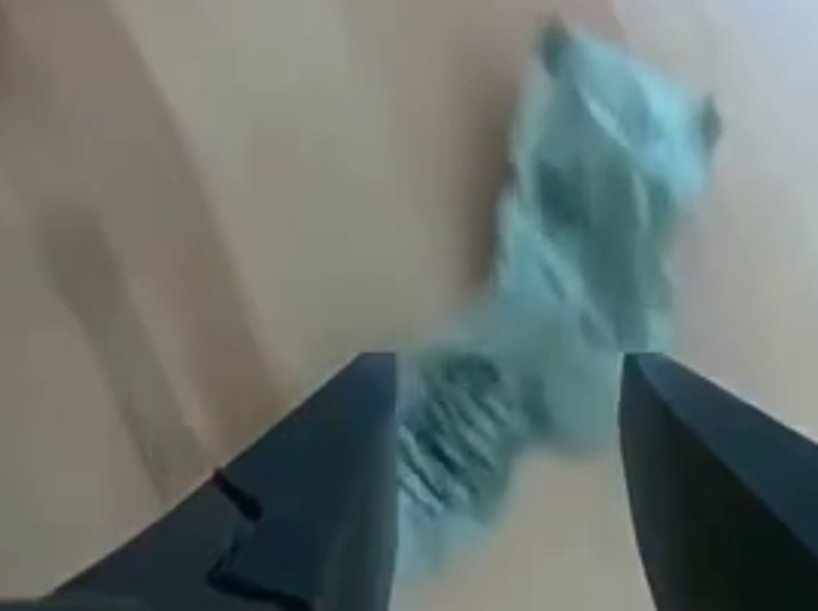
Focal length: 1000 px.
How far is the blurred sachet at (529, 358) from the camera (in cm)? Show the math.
Real size ≈ 8.3 cm
Endpoints: (434, 573), (658, 68)
Size in pixels = √((658 − 434)² + (573 − 68)²) = 552 px
Distance = focal length × real size ÷ size in pixels = 1000 × 8.3 ÷ 552 = 15.0 cm
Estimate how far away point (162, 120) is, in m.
0.14
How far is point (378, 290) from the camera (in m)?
0.15
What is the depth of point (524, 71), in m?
0.16
